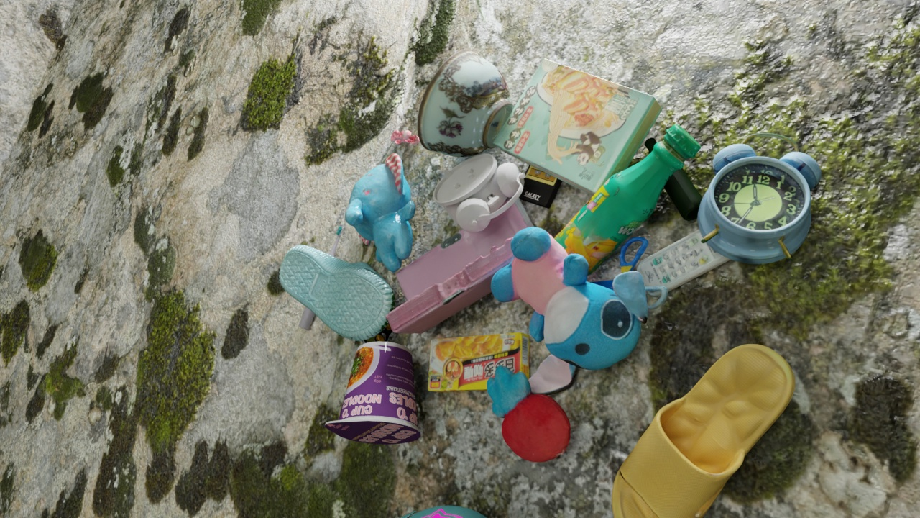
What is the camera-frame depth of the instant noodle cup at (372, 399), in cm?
94.7
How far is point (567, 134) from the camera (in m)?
0.883
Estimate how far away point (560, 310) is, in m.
0.758
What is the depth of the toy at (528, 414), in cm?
82.9
